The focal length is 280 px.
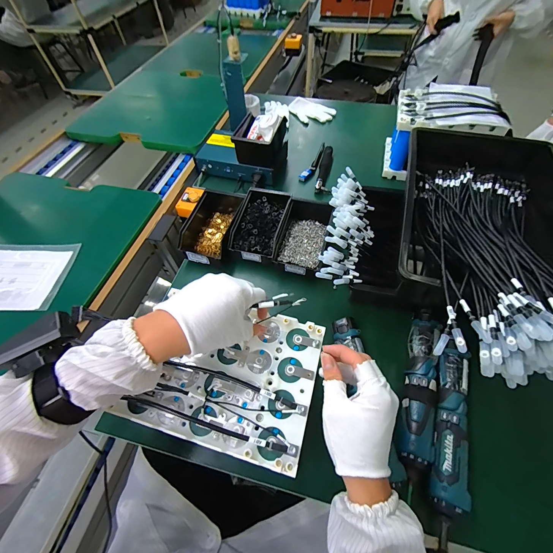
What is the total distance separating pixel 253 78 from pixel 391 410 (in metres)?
1.258

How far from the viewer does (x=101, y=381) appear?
259mm

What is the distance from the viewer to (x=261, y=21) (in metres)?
1.460

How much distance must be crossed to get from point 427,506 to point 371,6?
81.70 inches

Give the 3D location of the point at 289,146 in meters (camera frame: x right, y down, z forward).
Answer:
(0.043, -0.416, 0.885)

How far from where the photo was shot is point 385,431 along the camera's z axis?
0.913 ft

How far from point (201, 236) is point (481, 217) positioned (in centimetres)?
58.7

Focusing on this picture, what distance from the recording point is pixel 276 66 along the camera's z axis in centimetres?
133.9

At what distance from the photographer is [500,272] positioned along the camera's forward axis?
389mm

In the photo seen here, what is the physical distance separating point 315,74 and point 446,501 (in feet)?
7.844

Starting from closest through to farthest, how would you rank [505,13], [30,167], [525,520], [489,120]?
[525,520] → [489,120] → [30,167] → [505,13]

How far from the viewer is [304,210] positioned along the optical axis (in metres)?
0.658

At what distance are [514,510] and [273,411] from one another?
370 mm

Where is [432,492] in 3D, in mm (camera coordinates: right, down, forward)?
(212, 294, 375)

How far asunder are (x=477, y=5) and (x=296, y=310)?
4.063ft

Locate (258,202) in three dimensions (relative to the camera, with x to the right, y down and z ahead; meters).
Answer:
(-0.042, -0.178, 0.664)

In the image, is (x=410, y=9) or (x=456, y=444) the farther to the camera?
(x=410, y=9)

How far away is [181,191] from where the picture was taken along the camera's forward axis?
72.6cm

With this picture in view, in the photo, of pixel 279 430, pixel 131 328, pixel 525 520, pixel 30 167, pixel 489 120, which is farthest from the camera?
pixel 30 167

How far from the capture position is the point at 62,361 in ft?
0.856

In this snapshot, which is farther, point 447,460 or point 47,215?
point 47,215

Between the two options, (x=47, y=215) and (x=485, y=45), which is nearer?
(x=47, y=215)

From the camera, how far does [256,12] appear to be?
4.804ft
